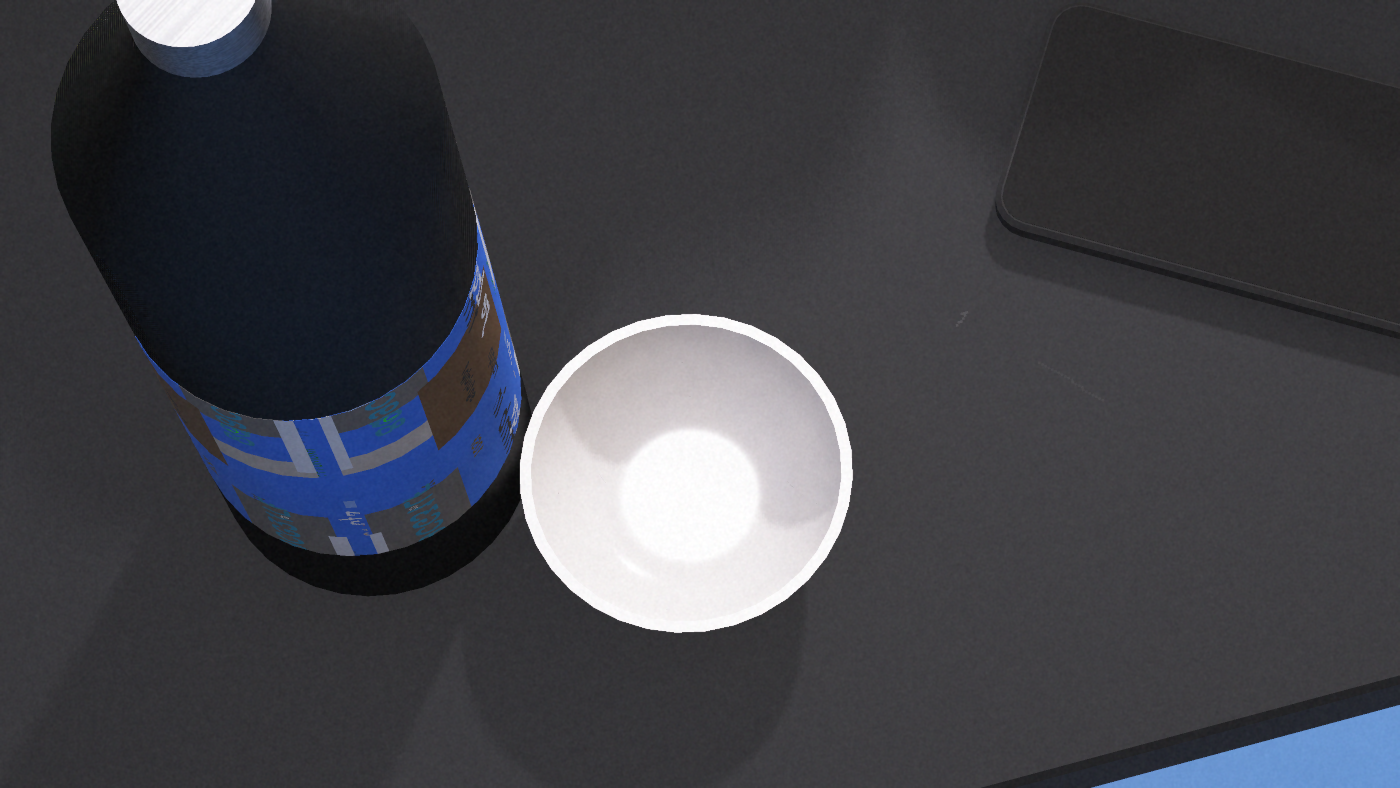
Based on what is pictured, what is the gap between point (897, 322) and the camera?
3.685ft

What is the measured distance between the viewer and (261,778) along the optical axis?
42.94 inches

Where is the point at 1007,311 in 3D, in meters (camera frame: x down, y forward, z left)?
(-0.023, 1.123, -0.086)

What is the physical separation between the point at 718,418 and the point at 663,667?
0.071m

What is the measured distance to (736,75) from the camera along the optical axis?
3.770 feet

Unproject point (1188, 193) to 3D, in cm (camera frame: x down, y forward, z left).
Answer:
(-5.6, 112.2, -13.6)

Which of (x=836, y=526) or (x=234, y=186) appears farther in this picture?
(x=836, y=526)

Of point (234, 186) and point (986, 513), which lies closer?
point (234, 186)

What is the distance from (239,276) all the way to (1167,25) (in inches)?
14.10

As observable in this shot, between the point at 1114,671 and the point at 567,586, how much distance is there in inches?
5.89

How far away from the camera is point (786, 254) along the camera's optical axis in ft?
3.711

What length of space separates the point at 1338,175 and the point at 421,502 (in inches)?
10.90

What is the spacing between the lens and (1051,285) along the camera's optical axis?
3.689 ft

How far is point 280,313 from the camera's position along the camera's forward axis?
0.889m

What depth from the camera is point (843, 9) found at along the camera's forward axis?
45.43 inches

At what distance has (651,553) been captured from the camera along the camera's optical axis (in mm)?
1101
